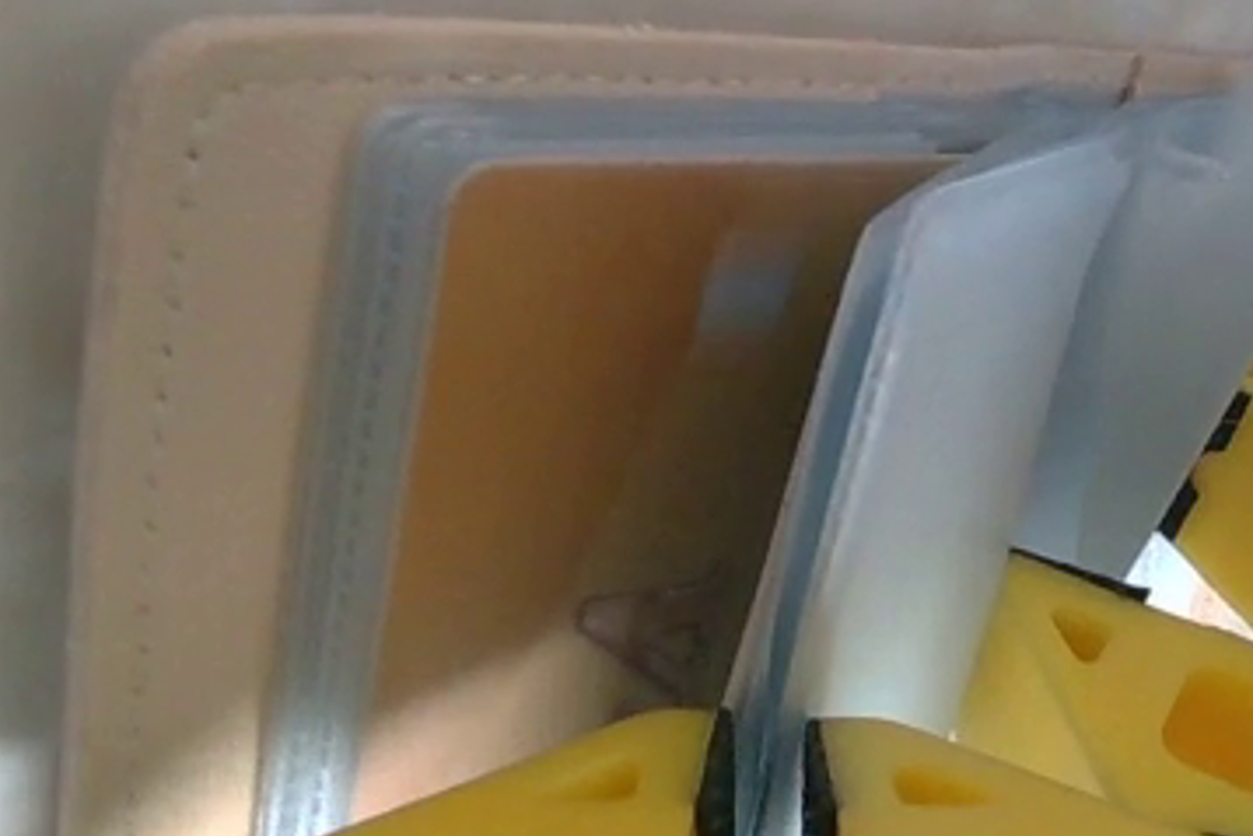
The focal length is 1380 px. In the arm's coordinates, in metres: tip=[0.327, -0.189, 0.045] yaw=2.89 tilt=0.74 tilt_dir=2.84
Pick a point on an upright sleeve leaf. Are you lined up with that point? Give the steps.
Upright sleeve leaf: pixel (890, 442)
Where the gripper would land if lowered straight down: (767, 775)
Error right in the image ≈ 0.014 m
Error up in the image ≈ 0.019 m
Image right, in the arm's axes = (cos(yaw), sin(yaw)) = (cos(2.89), sin(2.89)) = (-0.969, 0.249)
Image up, in the arm's axes = (-sin(yaw), cos(yaw)) = (-0.249, -0.969)
Move = error right * image right + error up * image up = 0.014 * (-0.969, 0.249) + 0.019 * (-0.249, -0.969) = (-0.018, -0.015) m
Goal = tip + move = (0.327, -0.189) + (-0.018, -0.015) = (0.309, -0.204) m
Distance to move = sqrt((-0.018)^2 + (-0.015)^2) = 0.023 m
Lined up (within 0.02 m)? 0.023 >= 0.02, so no
